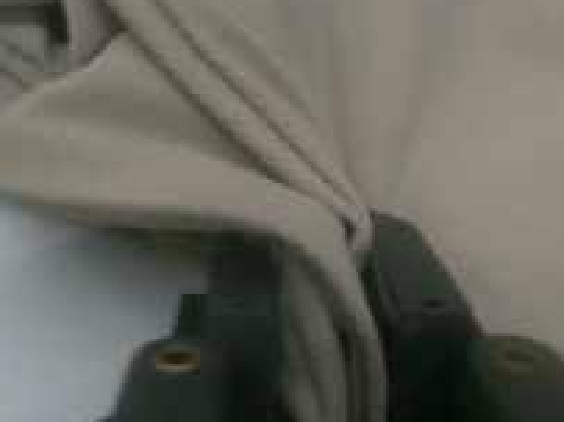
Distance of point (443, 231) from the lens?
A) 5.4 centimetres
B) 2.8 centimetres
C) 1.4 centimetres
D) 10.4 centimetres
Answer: D
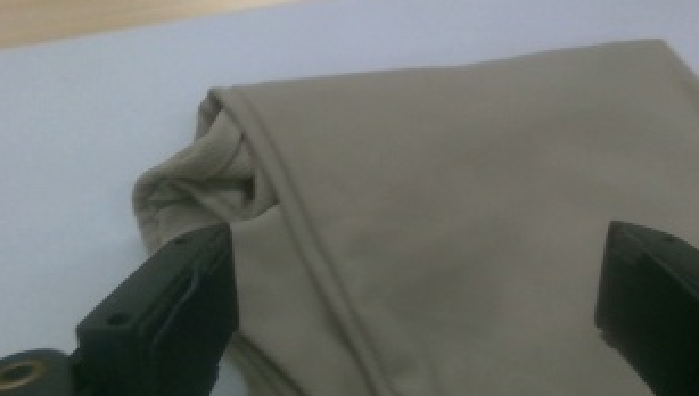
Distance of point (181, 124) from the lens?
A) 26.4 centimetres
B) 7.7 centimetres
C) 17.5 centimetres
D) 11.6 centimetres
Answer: C
